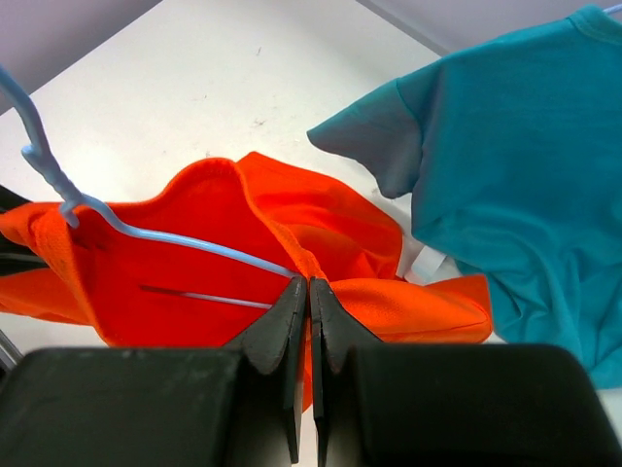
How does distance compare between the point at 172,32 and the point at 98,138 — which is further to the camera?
the point at 172,32

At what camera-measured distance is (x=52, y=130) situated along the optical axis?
539 millimetres

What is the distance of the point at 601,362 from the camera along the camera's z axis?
426 mm

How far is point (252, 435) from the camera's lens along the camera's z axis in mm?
40

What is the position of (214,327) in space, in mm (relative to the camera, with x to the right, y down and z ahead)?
(-50, 51, 206)

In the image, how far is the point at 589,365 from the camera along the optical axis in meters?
0.431

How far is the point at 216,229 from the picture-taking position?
0.200 meters

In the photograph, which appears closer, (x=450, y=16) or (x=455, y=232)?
(x=455, y=232)

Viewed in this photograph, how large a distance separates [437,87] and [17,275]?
11.33 inches

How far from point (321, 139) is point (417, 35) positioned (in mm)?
345

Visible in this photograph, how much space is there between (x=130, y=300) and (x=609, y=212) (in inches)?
19.46

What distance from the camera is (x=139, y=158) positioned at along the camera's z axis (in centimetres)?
52.8

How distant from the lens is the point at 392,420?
2.9cm

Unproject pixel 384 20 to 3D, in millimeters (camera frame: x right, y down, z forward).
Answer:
(127, -349, 628)

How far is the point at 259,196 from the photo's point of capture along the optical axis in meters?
0.499

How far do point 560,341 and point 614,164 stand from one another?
0.196 m

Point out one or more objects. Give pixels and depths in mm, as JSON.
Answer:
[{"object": "table", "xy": [194, 88], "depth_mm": 570}, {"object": "teal shirt", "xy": [525, 175], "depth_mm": 409}]

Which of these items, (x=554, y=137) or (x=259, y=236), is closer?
(x=259, y=236)
